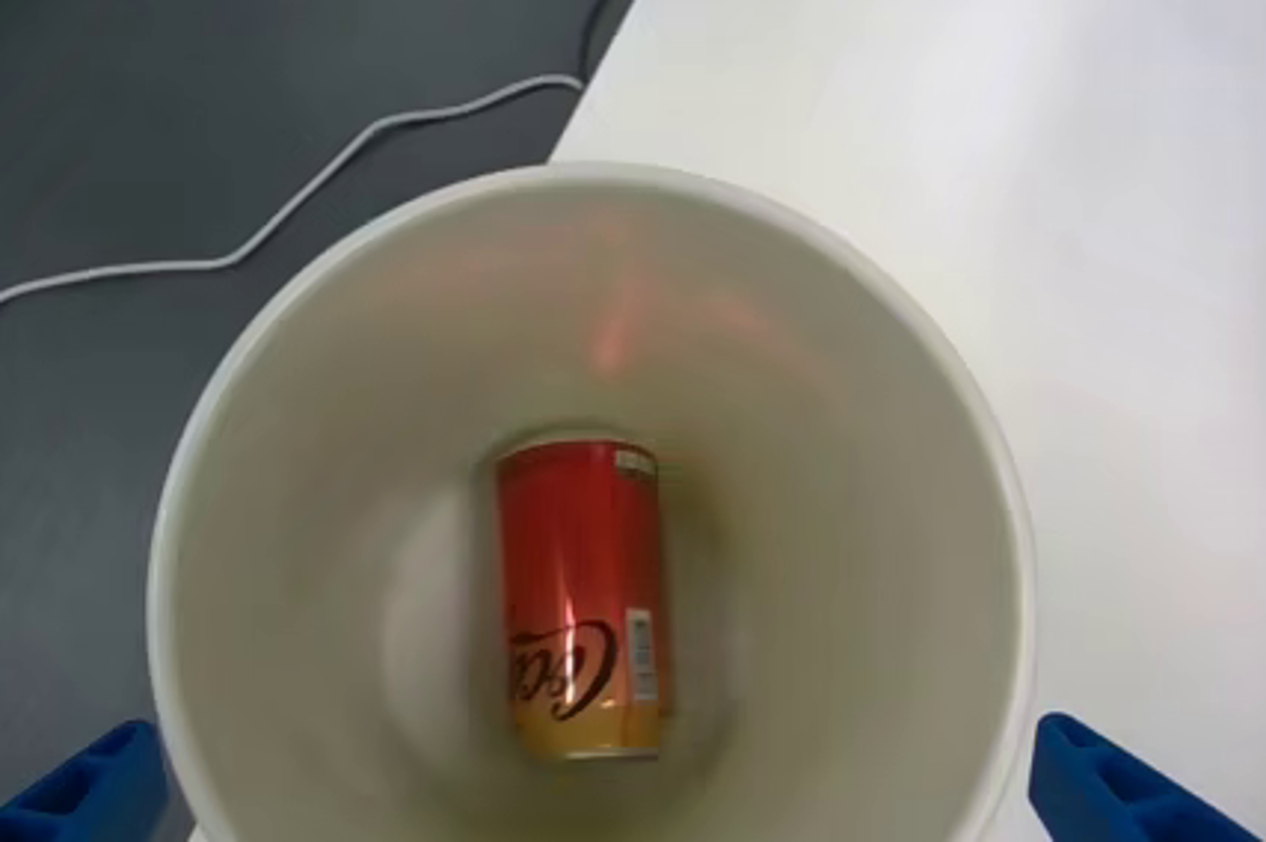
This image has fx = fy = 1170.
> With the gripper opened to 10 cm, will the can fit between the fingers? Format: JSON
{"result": true}
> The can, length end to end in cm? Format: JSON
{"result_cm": 11.8}
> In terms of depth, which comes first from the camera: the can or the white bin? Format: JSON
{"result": "white bin"}
